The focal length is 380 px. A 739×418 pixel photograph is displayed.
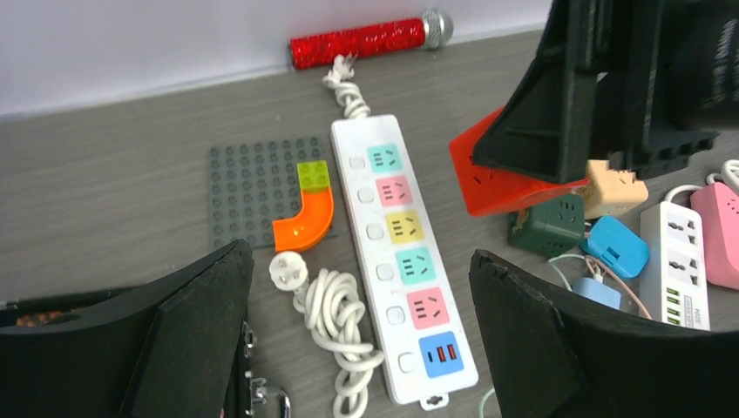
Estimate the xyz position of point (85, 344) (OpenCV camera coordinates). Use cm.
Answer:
(-4.6, 2.2, 6.0)

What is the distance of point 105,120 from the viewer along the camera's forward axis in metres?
0.437

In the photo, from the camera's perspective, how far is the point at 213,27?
17.19 inches

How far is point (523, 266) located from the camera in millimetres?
413

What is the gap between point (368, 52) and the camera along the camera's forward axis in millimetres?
508

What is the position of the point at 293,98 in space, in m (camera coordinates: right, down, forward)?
(-0.097, -0.142, 0.481)

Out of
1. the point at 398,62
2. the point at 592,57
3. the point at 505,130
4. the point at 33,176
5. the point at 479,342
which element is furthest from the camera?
the point at 398,62

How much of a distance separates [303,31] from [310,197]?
9.26 inches

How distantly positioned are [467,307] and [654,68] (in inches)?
11.02

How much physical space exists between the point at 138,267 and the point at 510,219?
397 mm

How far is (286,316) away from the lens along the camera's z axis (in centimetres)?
36.3

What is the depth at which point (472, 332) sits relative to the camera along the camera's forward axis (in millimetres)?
365

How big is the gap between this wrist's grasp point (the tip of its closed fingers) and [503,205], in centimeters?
14.0

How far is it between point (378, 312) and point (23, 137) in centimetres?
43.9

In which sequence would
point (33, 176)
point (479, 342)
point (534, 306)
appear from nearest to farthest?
1. point (534, 306)
2. point (479, 342)
3. point (33, 176)

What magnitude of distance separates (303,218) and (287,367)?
14.2cm

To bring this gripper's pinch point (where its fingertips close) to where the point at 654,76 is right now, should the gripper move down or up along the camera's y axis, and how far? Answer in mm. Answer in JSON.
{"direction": "up", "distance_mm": 75}

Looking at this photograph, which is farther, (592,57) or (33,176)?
(33,176)

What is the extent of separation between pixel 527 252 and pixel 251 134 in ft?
1.143

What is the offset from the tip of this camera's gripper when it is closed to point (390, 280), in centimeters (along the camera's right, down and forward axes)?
(2.4, 4.9, 21.0)

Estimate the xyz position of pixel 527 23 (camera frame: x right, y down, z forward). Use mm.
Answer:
(249, -294, 587)

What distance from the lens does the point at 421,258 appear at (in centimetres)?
37.2

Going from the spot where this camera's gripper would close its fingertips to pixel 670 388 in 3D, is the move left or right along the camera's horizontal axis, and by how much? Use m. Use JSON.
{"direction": "right", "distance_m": 0.047}

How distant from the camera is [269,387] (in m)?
0.326

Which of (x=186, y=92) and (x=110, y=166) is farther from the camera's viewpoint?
(x=186, y=92)

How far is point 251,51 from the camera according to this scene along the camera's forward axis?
1.580 ft

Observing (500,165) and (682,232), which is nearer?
(500,165)
